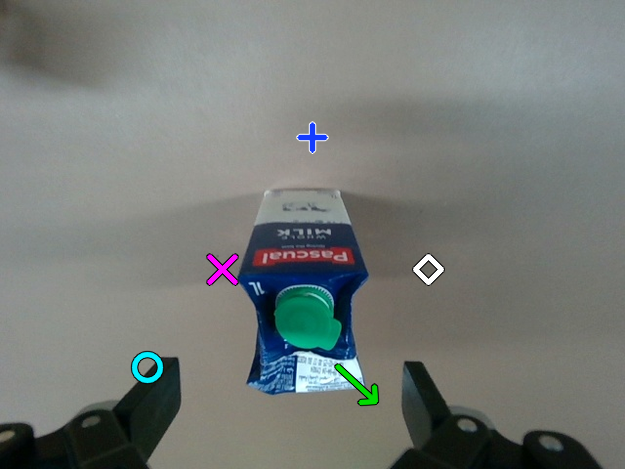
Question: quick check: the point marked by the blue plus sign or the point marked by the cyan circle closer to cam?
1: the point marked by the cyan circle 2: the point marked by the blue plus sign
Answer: 2: the point marked by the blue plus sign

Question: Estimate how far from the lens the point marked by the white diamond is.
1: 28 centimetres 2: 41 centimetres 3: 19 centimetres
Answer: 2: 41 centimetres

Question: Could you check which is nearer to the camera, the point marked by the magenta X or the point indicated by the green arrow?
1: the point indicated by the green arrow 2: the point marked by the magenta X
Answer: 2: the point marked by the magenta X

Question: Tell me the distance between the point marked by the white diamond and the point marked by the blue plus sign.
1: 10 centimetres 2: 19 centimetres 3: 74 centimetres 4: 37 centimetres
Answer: 2: 19 centimetres

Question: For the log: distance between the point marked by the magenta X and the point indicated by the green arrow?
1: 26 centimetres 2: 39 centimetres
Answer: 1: 26 centimetres

